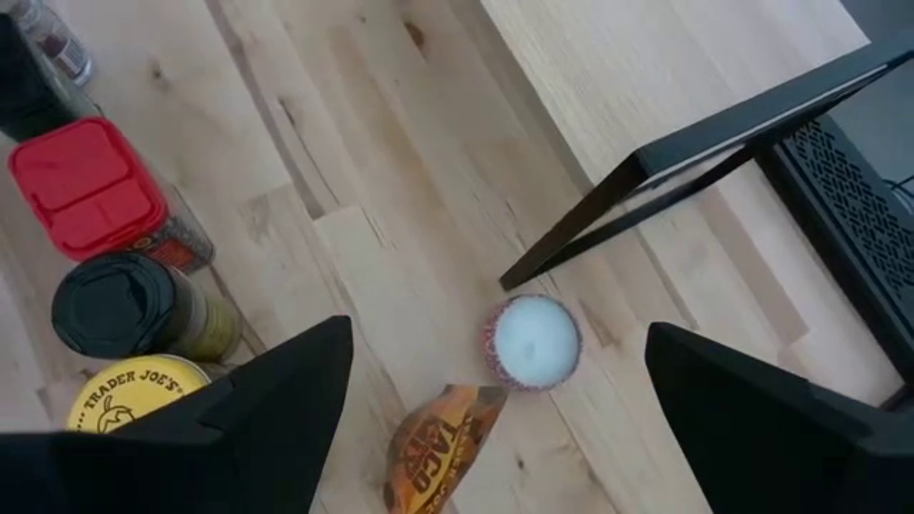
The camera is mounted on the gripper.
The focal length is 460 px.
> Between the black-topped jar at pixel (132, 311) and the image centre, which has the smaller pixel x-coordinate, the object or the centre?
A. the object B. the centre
A
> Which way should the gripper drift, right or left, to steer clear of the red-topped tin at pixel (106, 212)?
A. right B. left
A
